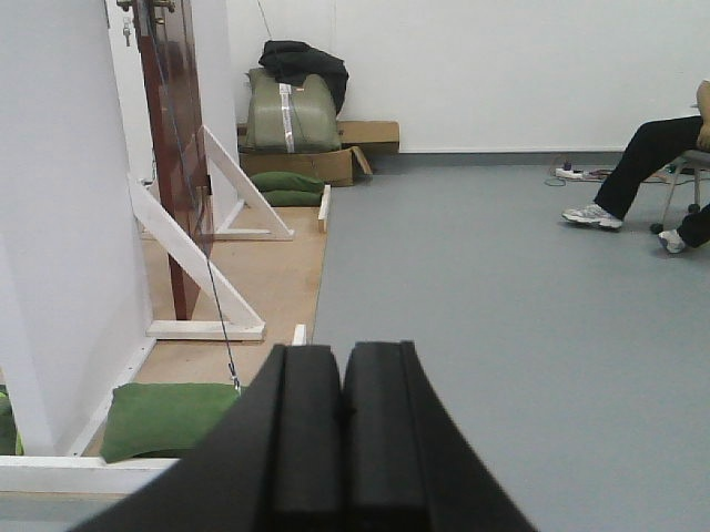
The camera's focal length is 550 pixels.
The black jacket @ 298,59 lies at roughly 3.67 m from the camera.
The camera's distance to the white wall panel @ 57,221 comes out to 1.29 m.
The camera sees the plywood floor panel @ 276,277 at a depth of 2.33 m.
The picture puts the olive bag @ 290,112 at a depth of 3.55 m.
